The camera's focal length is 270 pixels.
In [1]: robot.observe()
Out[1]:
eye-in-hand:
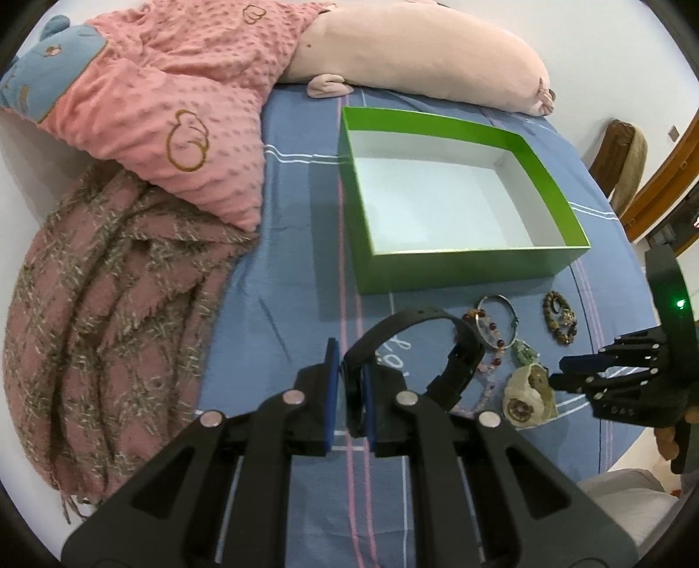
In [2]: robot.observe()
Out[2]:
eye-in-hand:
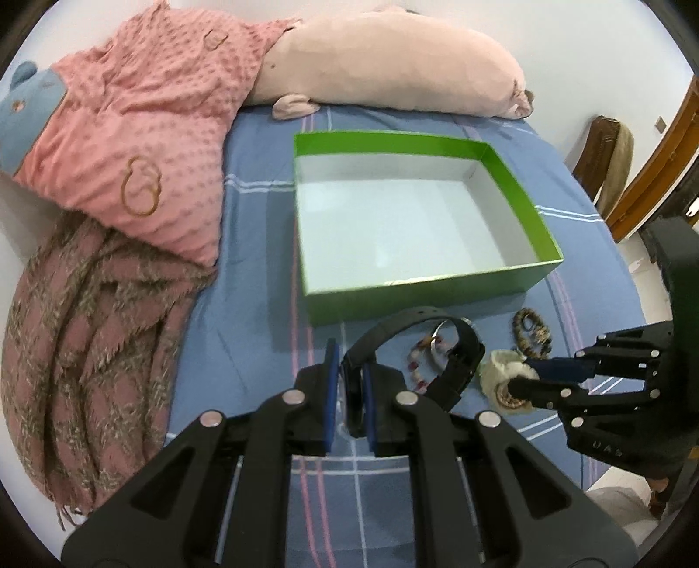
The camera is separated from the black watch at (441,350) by 0.248 meters.
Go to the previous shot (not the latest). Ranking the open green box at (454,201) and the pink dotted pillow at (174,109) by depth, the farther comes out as the open green box.
